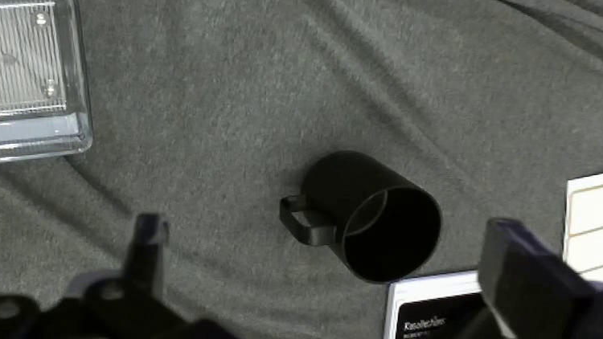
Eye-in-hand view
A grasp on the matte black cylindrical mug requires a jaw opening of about 8.3 cm.
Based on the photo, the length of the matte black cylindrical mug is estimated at 12.6 cm.
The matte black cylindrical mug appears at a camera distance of 46.8 cm.
